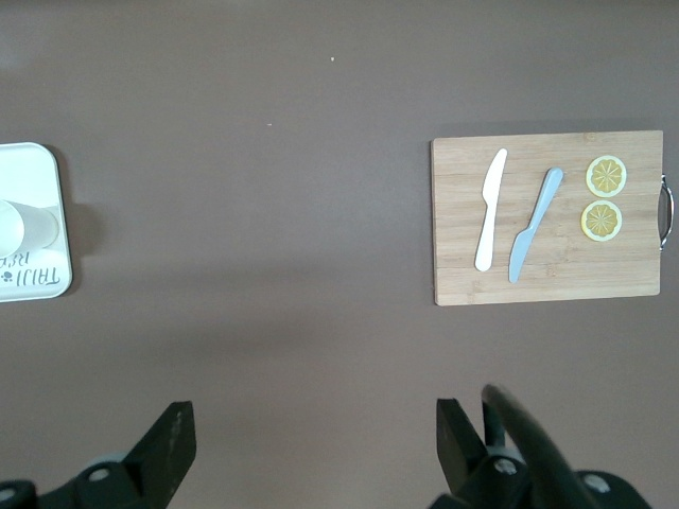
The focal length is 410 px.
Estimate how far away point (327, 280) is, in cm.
59.9
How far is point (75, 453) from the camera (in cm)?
61.0
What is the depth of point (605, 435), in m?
0.62
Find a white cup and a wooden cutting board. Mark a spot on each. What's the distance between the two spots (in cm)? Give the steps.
White cup: pixel (29, 228), depth ≈ 52.0 cm
Wooden cutting board: pixel (569, 265), depth ≈ 59.1 cm
Gap across the image ≈ 73.2 cm
Depth gap = 59.1 - 52.0 = 7.1 cm
Total distance = √(gap across the image² + depth gap²) = √(73.2² + 7.1²) = 73.5 cm
